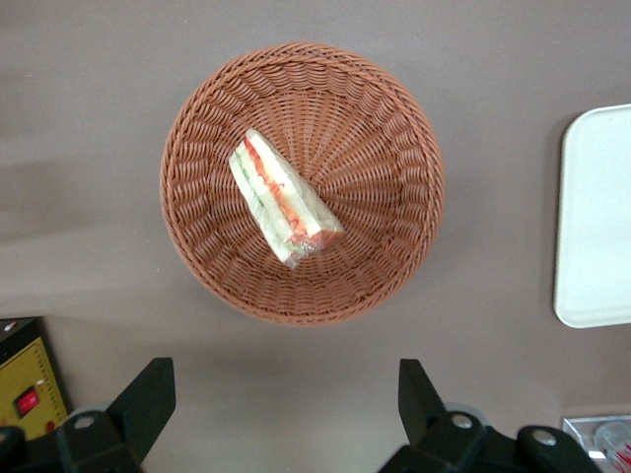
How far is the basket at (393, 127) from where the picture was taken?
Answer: 39.0 cm.
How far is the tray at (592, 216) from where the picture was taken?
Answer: 44.6 cm.
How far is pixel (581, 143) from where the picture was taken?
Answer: 42.2 cm.
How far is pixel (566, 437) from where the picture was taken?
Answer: 9.5 cm.
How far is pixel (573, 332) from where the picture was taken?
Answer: 49.4 cm.
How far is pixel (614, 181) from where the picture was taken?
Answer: 43.4 cm.
